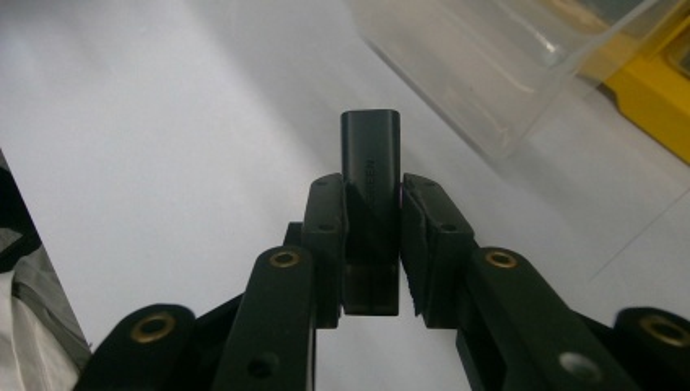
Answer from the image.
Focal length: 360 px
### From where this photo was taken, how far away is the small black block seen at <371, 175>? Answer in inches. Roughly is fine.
about 4 in

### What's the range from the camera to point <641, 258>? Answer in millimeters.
about 165 mm

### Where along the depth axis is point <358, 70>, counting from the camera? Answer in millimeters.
about 213 mm

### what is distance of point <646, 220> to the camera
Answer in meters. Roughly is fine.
about 0.17 m

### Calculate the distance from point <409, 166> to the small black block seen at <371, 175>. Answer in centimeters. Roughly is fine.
about 10 cm

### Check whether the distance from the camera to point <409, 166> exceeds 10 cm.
yes

